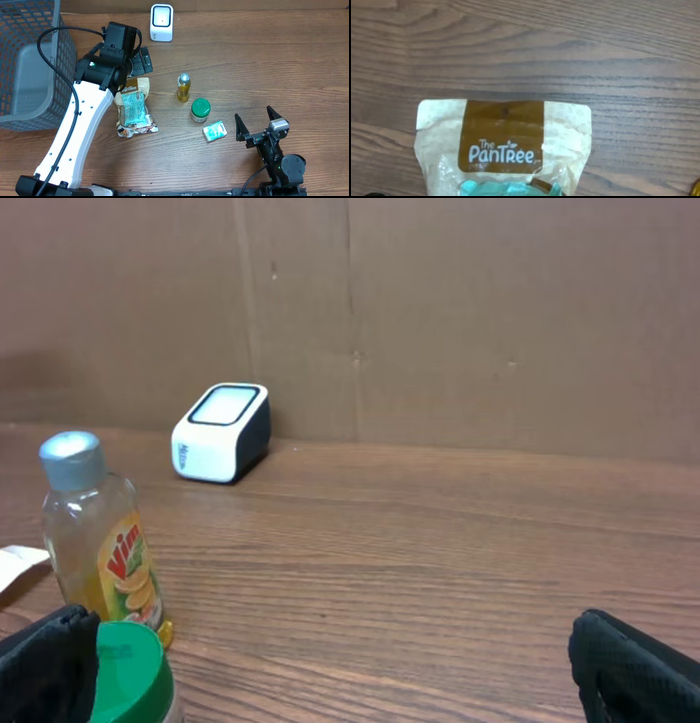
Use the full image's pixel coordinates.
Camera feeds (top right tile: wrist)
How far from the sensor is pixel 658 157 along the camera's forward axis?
334 millimetres

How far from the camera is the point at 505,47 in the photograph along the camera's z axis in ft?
1.154

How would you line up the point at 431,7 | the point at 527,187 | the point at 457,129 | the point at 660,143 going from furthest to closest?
the point at 431,7 > the point at 660,143 > the point at 457,129 > the point at 527,187

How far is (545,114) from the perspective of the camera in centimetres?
31.7

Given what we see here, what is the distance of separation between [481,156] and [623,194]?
0.452 feet

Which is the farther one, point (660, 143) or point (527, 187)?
point (660, 143)

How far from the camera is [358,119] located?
0.346 metres

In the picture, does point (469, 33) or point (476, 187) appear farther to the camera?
point (469, 33)

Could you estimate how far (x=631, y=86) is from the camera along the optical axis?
0.344m

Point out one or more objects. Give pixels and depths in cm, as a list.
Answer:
- snack pouch (502,149): 30.2 cm

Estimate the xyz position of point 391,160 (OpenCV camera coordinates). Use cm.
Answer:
(-12.0, 5.6, 34.0)

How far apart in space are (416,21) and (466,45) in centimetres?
5.3

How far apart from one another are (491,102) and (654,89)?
158 mm

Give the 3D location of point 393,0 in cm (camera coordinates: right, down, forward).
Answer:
(-12.7, -9.5, 36.0)

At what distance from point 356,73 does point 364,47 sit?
2.5cm

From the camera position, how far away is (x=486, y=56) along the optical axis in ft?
1.151

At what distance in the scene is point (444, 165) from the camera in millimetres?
304

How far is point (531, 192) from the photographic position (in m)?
0.284
